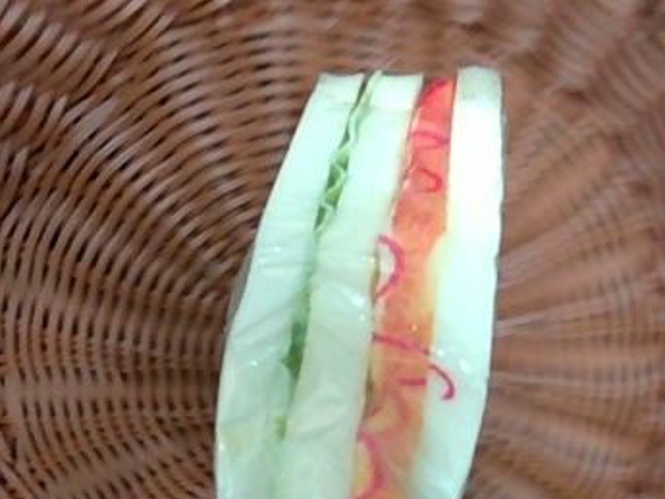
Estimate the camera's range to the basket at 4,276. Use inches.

9.6 inches.

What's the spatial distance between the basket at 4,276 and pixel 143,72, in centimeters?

7.8 centimeters.

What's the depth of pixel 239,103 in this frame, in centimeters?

23.1 centimeters.

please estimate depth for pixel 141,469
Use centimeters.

24.3 centimeters.

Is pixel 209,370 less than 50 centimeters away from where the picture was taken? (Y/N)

Y.

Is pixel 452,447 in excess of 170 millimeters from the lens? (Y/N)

N.

